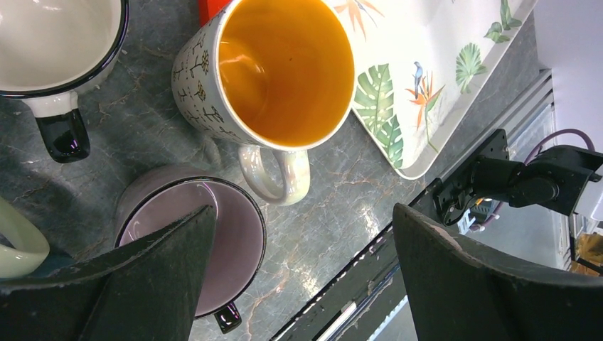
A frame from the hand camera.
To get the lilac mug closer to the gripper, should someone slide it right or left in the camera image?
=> right
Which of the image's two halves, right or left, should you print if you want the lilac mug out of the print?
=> right
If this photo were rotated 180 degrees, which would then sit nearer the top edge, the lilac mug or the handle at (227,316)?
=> the handle
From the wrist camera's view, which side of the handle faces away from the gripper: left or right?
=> left
